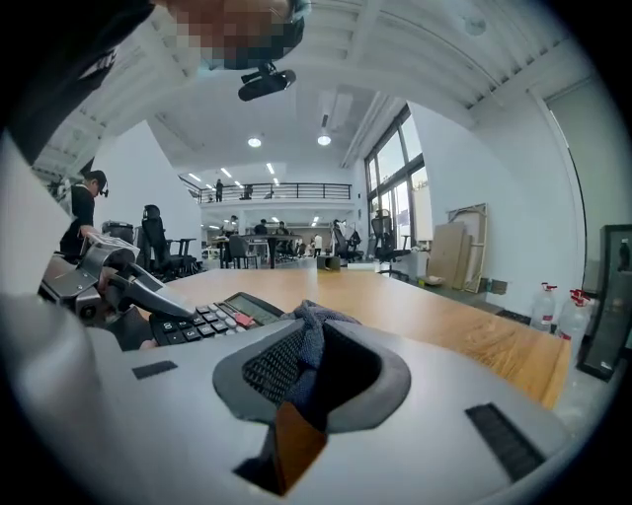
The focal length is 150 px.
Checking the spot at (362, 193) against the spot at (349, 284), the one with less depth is the spot at (349, 284).
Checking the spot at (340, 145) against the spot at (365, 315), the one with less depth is the spot at (365, 315).
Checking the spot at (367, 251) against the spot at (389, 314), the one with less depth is the spot at (389, 314).
